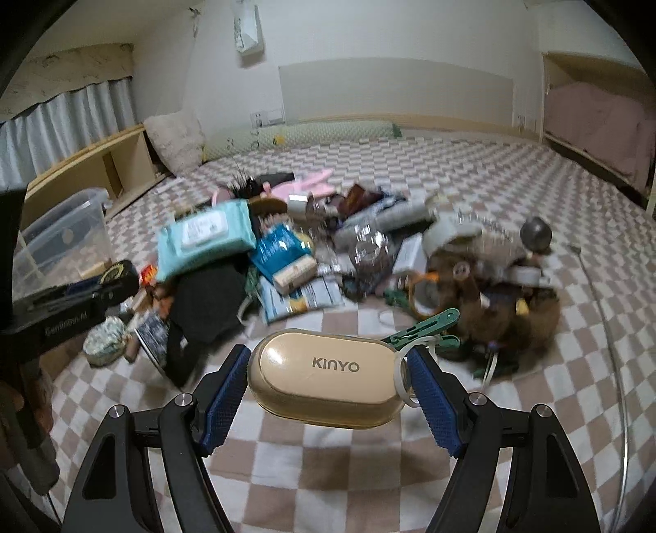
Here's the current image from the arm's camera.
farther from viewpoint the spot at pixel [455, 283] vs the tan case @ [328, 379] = spot at pixel [455, 283]
